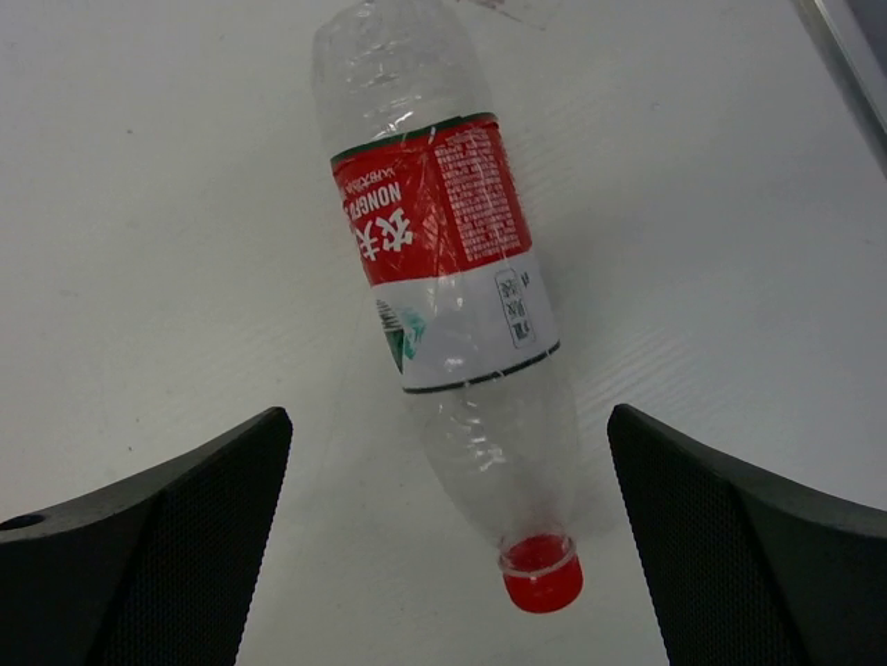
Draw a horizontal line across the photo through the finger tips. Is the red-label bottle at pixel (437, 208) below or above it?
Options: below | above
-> above
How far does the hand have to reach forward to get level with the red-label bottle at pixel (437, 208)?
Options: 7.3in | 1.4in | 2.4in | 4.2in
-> 2.4in
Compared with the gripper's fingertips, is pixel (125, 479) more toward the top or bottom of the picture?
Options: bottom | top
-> bottom
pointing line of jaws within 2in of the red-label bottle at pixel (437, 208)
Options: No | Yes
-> Yes
